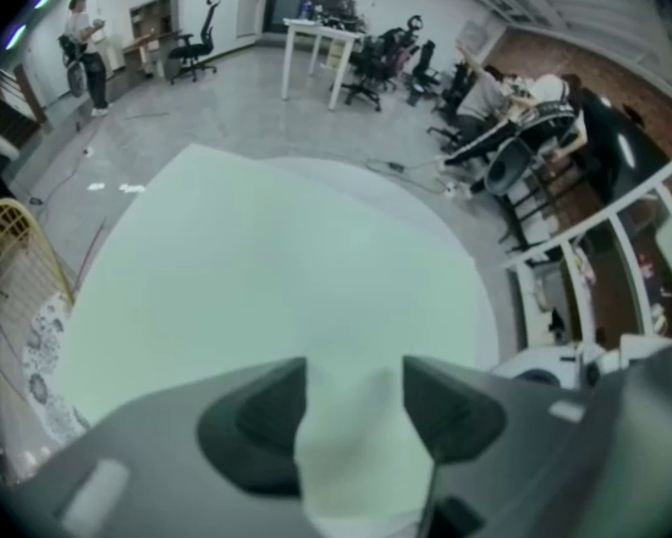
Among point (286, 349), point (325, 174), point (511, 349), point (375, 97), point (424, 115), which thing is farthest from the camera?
point (424, 115)

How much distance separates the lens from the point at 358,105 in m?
1.680

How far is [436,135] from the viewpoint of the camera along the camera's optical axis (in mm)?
1917

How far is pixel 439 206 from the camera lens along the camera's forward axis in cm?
133.0

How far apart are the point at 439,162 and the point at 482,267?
3.719 feet

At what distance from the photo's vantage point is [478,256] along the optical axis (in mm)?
1252

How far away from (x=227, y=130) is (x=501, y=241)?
2616 millimetres

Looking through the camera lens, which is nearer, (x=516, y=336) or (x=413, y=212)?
(x=413, y=212)

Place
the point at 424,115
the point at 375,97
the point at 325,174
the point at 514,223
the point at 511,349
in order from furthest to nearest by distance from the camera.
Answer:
1. the point at 424,115
2. the point at 375,97
3. the point at 514,223
4. the point at 511,349
5. the point at 325,174

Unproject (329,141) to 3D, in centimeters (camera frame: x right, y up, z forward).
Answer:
(-6.7, 100.1, 128.3)

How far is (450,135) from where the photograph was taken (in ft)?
6.001

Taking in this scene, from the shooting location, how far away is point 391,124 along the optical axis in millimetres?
1677

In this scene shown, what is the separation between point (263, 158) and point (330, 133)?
63.2cm

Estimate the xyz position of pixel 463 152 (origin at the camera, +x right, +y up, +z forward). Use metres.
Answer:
(1.079, 1.017, 1.217)

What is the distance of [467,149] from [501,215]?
102.6 centimetres

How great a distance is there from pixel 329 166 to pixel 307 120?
1583 millimetres

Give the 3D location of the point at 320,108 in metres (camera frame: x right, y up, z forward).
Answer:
(-0.179, 1.571, 1.475)

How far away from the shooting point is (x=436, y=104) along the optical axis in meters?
2.492

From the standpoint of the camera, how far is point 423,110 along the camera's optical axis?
2226 millimetres

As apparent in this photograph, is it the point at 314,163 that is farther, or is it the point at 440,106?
the point at 440,106

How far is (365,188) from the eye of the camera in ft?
0.838

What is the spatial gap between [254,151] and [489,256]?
6.621 ft
